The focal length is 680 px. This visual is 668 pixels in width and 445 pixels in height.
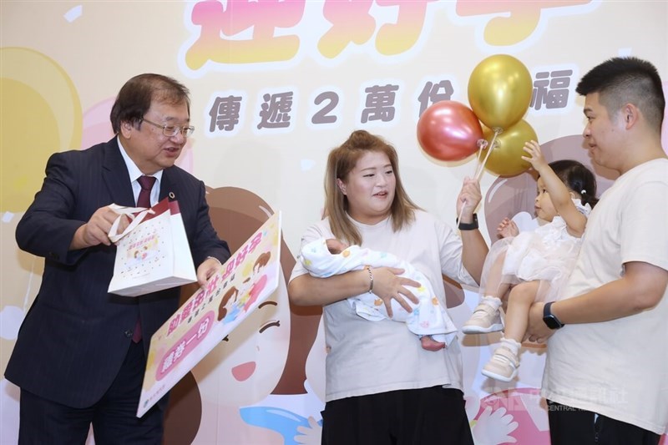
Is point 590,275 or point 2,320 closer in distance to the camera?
point 590,275

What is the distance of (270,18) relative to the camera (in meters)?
3.24

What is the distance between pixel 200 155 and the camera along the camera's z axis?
3.28m

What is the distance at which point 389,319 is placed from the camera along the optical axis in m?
2.22

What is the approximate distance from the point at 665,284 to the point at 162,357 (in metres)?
1.47

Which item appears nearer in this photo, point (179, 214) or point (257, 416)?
point (179, 214)

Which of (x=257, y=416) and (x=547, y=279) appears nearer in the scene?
(x=547, y=279)

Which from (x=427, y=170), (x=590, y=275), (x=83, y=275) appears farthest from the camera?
(x=427, y=170)

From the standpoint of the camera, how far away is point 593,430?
70.6 inches

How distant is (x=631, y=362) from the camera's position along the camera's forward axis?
5.88 ft

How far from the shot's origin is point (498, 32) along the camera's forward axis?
295cm

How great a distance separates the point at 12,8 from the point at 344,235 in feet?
7.94

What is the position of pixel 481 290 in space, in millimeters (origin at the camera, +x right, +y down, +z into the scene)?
(513, 236, 2365)

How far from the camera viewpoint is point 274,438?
3020mm

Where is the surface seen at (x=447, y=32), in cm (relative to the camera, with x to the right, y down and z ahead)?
(51, -84, 301)

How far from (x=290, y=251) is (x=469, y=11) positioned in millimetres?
1334

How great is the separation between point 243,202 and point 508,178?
1.21 meters

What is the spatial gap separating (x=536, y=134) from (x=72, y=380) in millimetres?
1936

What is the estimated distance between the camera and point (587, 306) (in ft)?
5.97

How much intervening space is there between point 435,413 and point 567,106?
145 centimetres

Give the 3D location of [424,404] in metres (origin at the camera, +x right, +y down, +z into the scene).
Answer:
(0.29, 0.57, 2.14)

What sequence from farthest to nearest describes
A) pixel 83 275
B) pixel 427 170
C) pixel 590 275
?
pixel 427 170 → pixel 83 275 → pixel 590 275

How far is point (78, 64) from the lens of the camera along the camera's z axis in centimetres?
347
